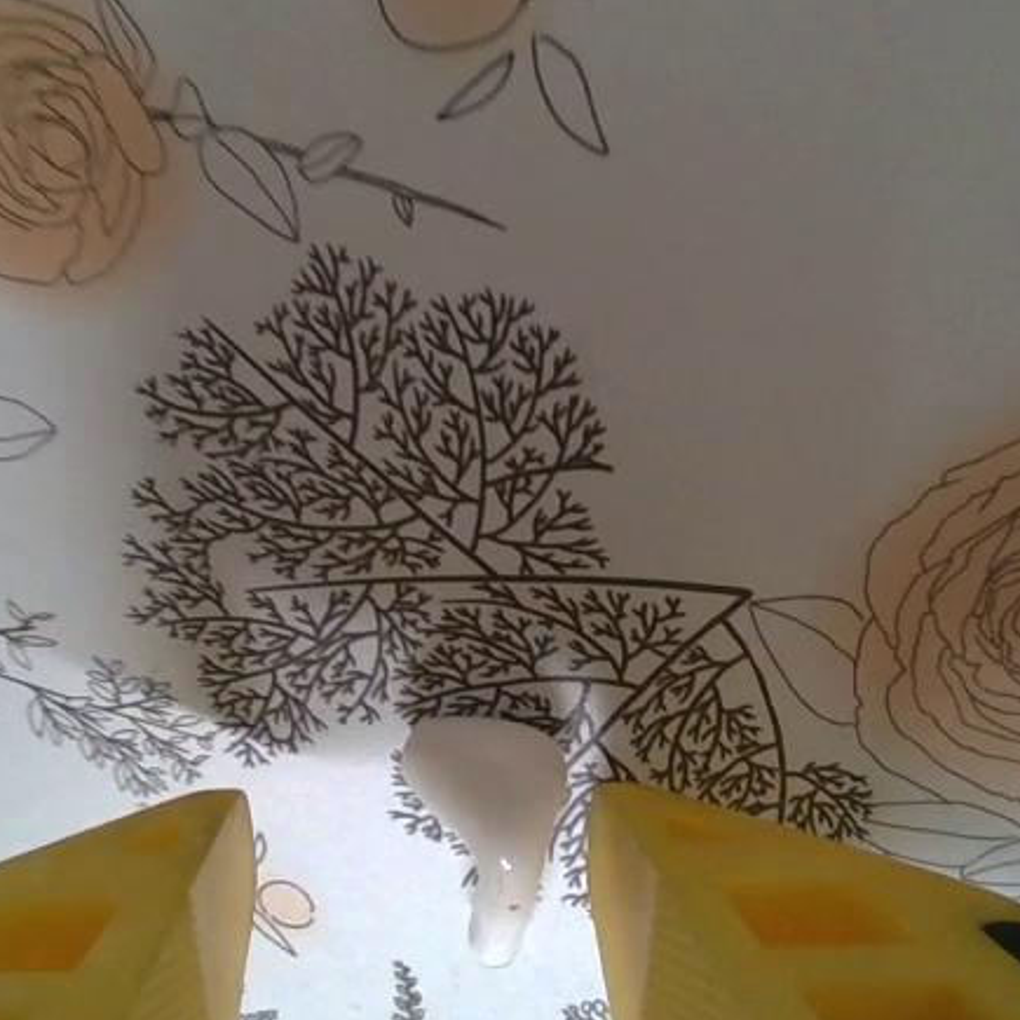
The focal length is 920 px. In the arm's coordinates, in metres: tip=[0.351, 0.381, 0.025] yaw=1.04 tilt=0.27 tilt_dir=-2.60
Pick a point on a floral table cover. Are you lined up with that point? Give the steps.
Floral table cover: at (228, 350)
Where the gripper would land: (431, 800)
Offset right in the image ≈ -0.021 m
Offset up in the image ≈ 0.048 m
Image right, in the arm's axes = (cos(yaw), sin(yaw)) = (cos(1.04), sin(1.04)) = (0.506, 0.862)
Image up, in the arm's axes = (-sin(yaw), cos(yaw)) = (-0.862, 0.506)
Move = offset right * image right + offset up * image up = -0.021 * (0.506, 0.862) + 0.048 * (-0.862, 0.506) = (-0.052, 0.006) m
Target = tip + move = (0.351, 0.381) + (-0.052, 0.006) = (0.299, 0.387) m
Length of the move = sqrt((-0.052)^2 + 0.006^2) = 0.052 m
Lined up (within 0.02 m)? 0.052 >= 0.02, so no
